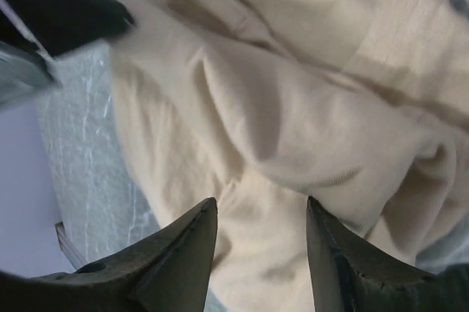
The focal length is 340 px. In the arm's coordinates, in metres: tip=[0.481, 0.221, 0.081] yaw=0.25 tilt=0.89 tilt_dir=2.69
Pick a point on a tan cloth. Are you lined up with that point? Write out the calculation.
Tan cloth: at (245, 106)
Spot straight below the gripper: (340, 168)
Error right in the picture ≈ -0.013 m
Error up in the picture ≈ 0.041 m
Picture right, in the arm's axes = (cos(yaw), sin(yaw)) = (cos(0.25), sin(0.25)) = (0.969, 0.247)
Picture up, in the arm's axes = (-sin(yaw), cos(yaw)) = (-0.247, 0.969)
Move = error right × picture right + error up × picture up = -0.013 × (0.969, 0.247) + 0.041 × (-0.247, 0.969) = (-0.023, 0.037) m
Target = tip + move = (0.481, 0.221) + (-0.023, 0.037) = (0.458, 0.258) m
Length of the move = √((-0.023)² + 0.037²) = 0.044 m
Lined up (within 0.02 m)? 0.044 ≥ 0.02, so no
